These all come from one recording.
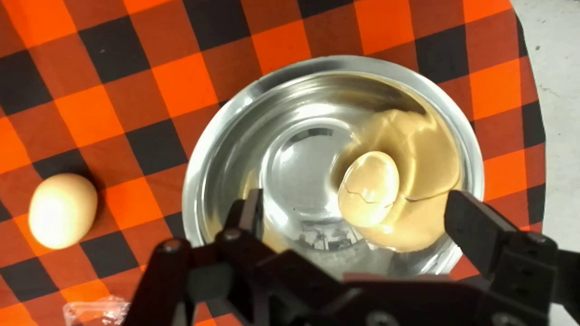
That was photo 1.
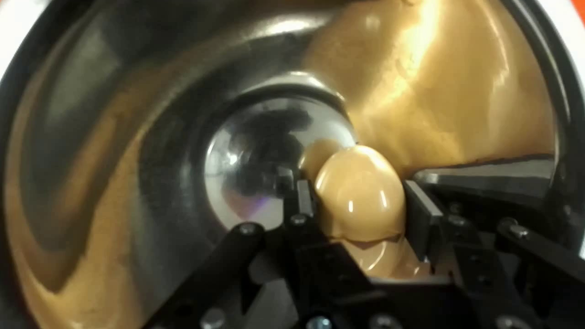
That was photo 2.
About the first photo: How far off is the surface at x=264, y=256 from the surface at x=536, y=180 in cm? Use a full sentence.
The distance separating the surface at x=536, y=180 and the surface at x=264, y=256 is roughly 31.5 centimeters.
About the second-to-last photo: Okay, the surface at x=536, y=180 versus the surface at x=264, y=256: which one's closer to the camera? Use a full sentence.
Looking at the surface at x=536, y=180 and the surface at x=264, y=256, the camera sits closer to the surface at x=264, y=256.
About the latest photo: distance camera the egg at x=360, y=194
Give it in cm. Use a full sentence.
From where the picture was taken, the egg at x=360, y=194 is about 14.8 centimeters away.
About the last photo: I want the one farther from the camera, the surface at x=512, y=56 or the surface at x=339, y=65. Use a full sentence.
Checking the surface at x=512, y=56 against the surface at x=339, y=65, the farther from the camera turns out to be the surface at x=339, y=65.
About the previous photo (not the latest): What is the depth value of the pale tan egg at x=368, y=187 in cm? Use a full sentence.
Seen from the camera, the pale tan egg at x=368, y=187 lies at a depth of 27.2 centimeters.
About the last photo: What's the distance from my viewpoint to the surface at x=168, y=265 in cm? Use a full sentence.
The surface at x=168, y=265 lies at roughly 14.7 centimeters from the camera.
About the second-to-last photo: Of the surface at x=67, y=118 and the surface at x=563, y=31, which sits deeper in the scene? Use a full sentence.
In terms of distance to the camera, between the surface at x=67, y=118 and the surface at x=563, y=31 the larger belongs to the surface at x=563, y=31.
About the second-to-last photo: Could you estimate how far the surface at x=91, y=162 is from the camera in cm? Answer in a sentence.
The distance from the camera to the surface at x=91, y=162 comes out to 27.7 centimeters.
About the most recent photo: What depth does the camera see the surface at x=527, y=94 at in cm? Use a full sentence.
The camera is separated from the surface at x=527, y=94 by 11.8 centimeters.
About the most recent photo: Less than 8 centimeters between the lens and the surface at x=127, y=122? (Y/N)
N
